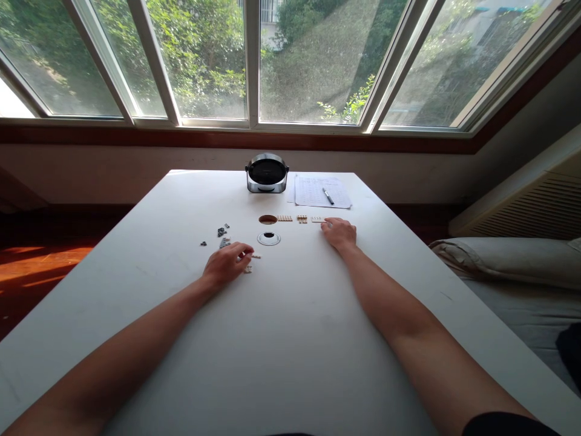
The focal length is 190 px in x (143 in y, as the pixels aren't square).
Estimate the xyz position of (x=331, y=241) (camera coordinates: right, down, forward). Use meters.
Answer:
(0.108, 0.083, 0.524)

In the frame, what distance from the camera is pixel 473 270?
3.267ft

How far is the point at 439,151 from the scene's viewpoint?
1.673 metres

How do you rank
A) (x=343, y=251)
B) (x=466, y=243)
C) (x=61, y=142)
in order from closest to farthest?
(x=343, y=251)
(x=466, y=243)
(x=61, y=142)

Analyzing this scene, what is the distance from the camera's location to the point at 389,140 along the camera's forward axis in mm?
1429

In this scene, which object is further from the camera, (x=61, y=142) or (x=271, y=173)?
(x=61, y=142)

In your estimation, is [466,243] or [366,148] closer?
[466,243]

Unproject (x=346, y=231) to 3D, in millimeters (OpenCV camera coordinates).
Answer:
(147, 49, 524)

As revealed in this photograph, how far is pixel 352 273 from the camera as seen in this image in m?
0.442

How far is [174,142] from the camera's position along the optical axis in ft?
4.311

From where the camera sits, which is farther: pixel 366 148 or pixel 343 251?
pixel 366 148

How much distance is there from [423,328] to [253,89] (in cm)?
137.8

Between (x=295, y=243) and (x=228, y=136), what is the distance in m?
1.251

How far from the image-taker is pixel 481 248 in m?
0.992

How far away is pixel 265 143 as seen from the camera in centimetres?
144.4

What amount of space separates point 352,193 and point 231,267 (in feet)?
2.051

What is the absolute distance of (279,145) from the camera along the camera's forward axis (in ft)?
4.877

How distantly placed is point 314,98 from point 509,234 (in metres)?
2.044

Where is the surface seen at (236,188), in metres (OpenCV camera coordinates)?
(-0.233, -0.166, 0.784)

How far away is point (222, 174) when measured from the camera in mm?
920

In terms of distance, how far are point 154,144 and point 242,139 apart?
26.40 inches

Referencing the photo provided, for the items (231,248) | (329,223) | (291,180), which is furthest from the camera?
(291,180)

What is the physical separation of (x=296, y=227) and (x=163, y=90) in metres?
1.194
